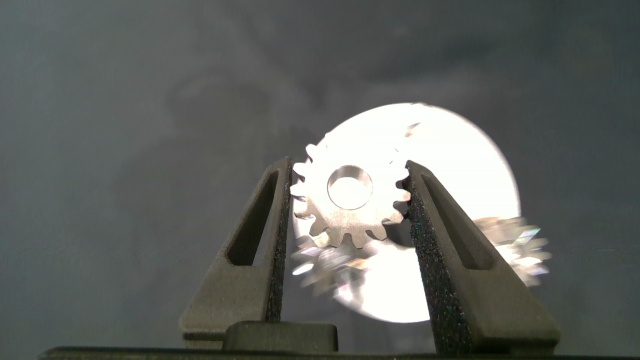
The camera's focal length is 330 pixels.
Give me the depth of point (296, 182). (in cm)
12.6 cm
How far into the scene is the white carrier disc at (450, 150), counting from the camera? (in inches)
8.5 in
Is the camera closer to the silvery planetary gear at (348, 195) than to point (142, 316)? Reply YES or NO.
YES
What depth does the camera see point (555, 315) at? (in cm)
20.7 cm
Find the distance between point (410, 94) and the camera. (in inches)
8.8 in
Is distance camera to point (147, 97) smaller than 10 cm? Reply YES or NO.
NO
